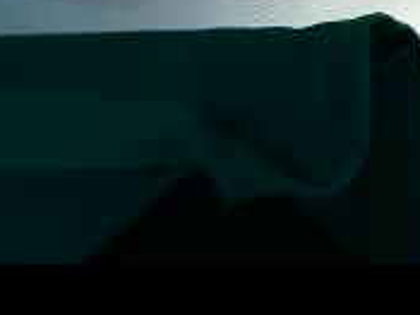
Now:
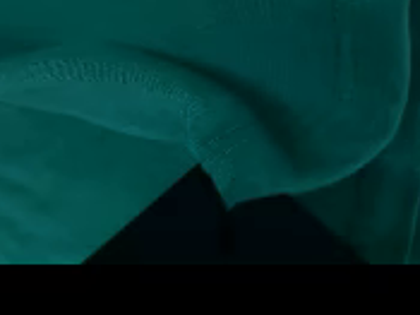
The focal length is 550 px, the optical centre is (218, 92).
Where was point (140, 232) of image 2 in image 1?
on the gripper
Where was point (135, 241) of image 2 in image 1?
on the gripper
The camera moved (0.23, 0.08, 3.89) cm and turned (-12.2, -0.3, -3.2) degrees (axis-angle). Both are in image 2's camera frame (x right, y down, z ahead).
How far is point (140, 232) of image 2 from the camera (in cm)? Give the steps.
In image 1: it moves with the camera, so can't triangulate
Estimated depth ≈ 15.0 cm
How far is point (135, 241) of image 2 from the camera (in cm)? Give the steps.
In image 1: it moves with the camera, so can't triangulate
Estimated depth ≈ 14.5 cm
